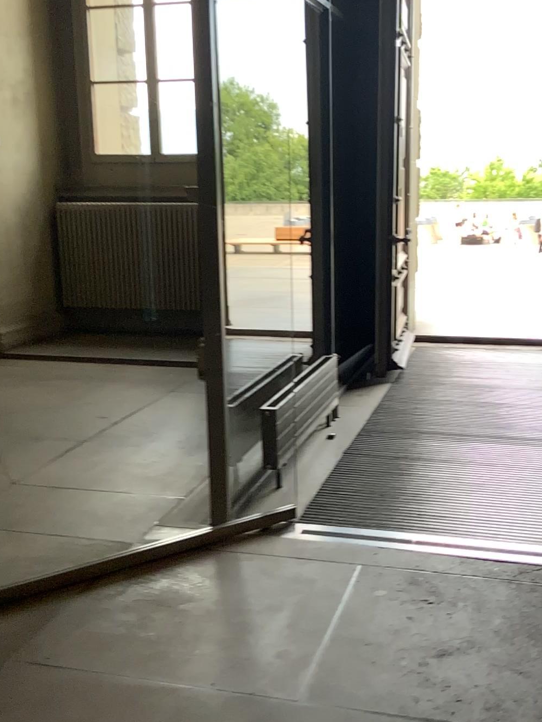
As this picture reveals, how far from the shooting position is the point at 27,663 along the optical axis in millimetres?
2603

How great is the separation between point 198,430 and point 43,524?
1287 millimetres

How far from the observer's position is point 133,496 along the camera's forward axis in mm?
3898

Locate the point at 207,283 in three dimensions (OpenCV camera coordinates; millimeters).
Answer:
(-245, -300, 3355)

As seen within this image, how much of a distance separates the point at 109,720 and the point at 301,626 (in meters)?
0.68

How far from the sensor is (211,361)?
340 cm

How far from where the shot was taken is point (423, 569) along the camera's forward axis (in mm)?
3109

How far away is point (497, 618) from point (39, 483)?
2222mm

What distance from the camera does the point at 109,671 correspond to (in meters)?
2.55

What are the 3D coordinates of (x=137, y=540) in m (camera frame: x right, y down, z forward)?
(-0.52, 0.71, 3.46)

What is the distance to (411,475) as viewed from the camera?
405 cm

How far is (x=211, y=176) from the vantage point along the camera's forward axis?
3.24 metres

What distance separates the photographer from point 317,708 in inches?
91.7

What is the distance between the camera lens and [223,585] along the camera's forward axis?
305cm

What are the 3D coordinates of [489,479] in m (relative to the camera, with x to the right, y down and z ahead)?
(1.01, 0.55, 3.96)
